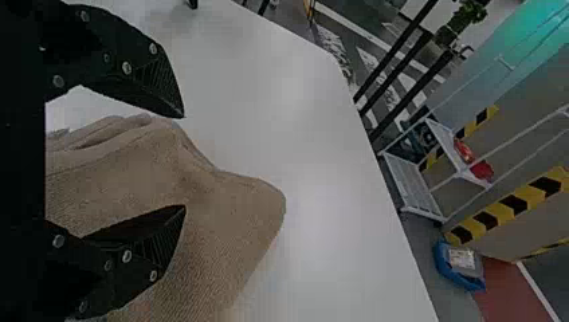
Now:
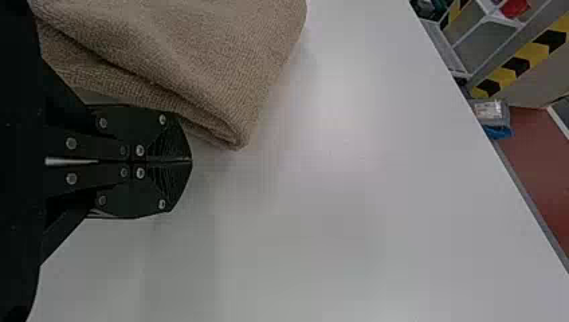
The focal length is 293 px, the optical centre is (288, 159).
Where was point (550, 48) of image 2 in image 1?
[515, 212]
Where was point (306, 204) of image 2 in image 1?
out of view
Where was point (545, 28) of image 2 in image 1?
[509, 193]
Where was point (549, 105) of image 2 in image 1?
[519, 260]
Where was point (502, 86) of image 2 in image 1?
[474, 236]
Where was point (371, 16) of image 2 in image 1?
[348, 199]
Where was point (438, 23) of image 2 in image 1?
[417, 165]
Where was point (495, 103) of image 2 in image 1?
[468, 253]
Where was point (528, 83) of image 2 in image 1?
[497, 239]
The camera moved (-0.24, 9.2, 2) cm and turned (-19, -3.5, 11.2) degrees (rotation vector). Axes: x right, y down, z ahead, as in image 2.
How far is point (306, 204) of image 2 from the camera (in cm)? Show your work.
Same point in image 1: out of view, so can't triangulate
Depth by eye: about 22.2 cm
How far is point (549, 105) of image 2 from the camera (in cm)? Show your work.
Same point in image 1: (519, 260)
Lens distortion: small
With the camera's turn undone = (519, 260) rotated by (19, 3.5, -11.2) degrees = (547, 114)
Disparity in y = 114 - 105 = 9 px, too small to triangulate
Depth by eye: about 223.8 cm
